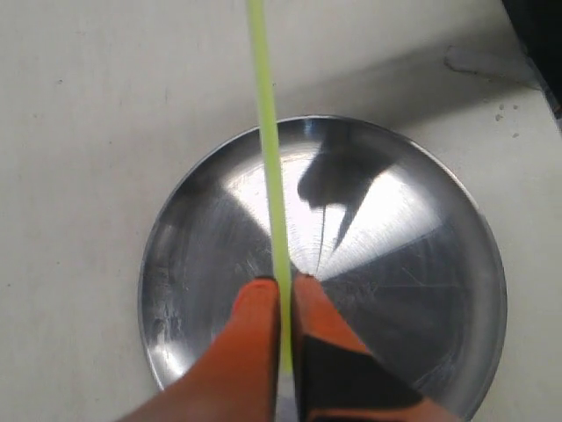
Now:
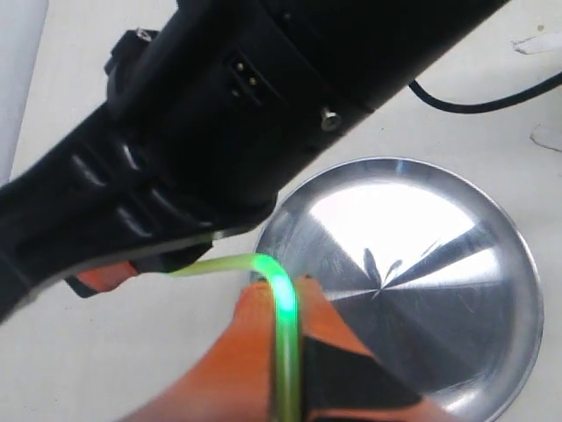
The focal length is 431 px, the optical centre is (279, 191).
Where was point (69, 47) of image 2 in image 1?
out of view
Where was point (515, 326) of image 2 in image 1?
[473, 290]
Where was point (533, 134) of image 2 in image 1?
[446, 58]
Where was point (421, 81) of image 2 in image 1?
[306, 15]
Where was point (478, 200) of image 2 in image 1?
[402, 149]
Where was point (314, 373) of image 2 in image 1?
on the gripper
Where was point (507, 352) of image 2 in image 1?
[471, 323]
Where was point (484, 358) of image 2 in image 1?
[447, 336]
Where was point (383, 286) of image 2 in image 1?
[315, 279]
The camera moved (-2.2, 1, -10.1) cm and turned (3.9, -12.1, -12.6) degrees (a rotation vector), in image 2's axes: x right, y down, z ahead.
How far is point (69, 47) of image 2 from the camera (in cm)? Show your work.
Same point in image 1: out of view, so can't triangulate
Depth by eye ≈ 64.2 cm
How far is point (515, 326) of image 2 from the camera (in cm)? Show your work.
Same point in image 1: (473, 290)
Lens distortion: small
With the camera's turn undone = (473, 290) rotated by (-3.9, 12.1, 12.6) degrees = (566, 393)
Disparity in y = 393 − 326 = 67 px
Pixels from centre = 393 − 191 = 202 px
Depth = (focal length × move down − pixels from centre × move ahead) ÷ disparity = (431 × 1 − 202 × (-10.1)) ÷ 67 = (431 − (-2040.2)) ÷ 67 = 2471.2 ÷ 67 = 36.9 cm
